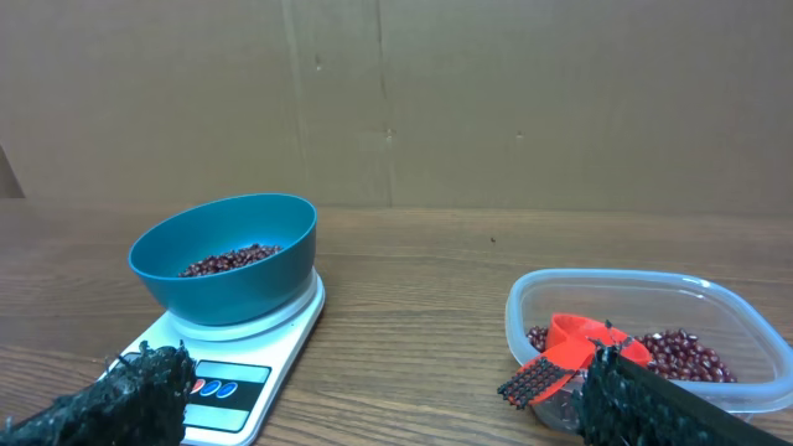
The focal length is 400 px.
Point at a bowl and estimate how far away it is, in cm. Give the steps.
Location: (224, 297)
Opposite edges: (143, 283), (314, 240)
Apparent size = sqrt((314 - 143)^2 + (283 - 240)^2) = 176 px
Actual size ≈ 13.9 cm
Depth = focal length * actual size / apparent size = 400 * 13.9 / 176 = 31.6 cm
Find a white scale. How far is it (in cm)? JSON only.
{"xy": [243, 353], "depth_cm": 33.9}
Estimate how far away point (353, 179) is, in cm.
65.8
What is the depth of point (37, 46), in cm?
69.5
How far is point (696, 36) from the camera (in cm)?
47.4
